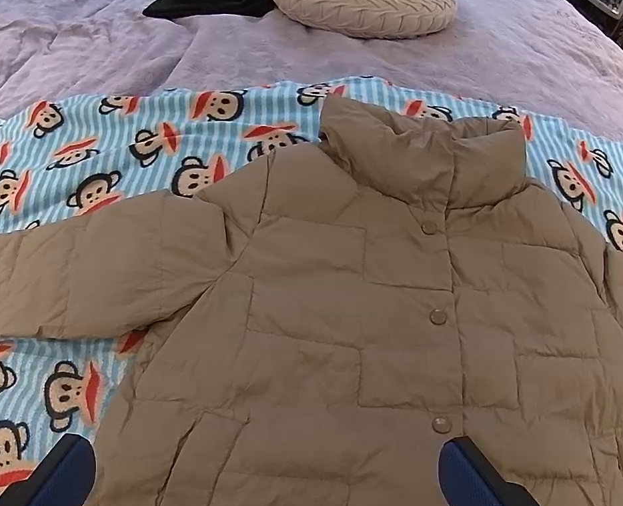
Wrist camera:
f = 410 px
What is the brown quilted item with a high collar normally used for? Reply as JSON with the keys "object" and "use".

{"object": "puffer jacket", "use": "worn to keep the body warm in cold weather"}

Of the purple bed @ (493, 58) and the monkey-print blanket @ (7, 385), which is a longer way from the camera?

the purple bed

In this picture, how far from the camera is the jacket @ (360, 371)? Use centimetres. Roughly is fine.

I'd estimate 33 cm.

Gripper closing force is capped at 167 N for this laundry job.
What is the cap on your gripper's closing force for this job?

My gripper's closing force is capped at 167 N.

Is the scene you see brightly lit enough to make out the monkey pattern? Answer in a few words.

Yes, the light is adequate.

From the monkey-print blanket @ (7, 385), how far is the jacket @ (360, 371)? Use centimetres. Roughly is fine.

The distance is about 36 cm.

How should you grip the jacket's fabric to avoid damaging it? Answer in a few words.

Pinch gently, without yanking.

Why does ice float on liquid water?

Ice floats because it is less dense than liquid water.

